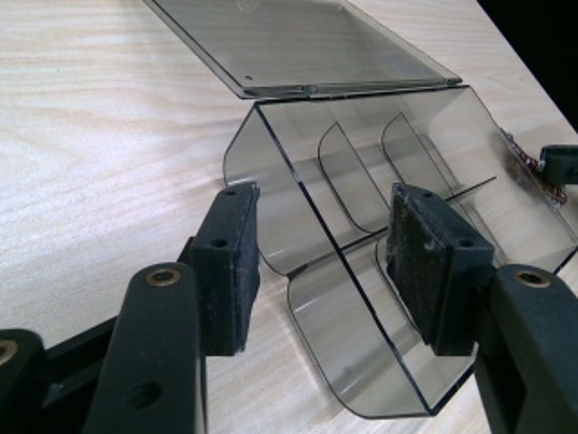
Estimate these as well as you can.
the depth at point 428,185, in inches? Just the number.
10.2
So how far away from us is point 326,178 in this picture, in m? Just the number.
0.212
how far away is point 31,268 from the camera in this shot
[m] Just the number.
0.127
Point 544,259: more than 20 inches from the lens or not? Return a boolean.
False
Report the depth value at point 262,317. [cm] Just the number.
15.9
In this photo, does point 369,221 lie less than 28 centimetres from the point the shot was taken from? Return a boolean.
True
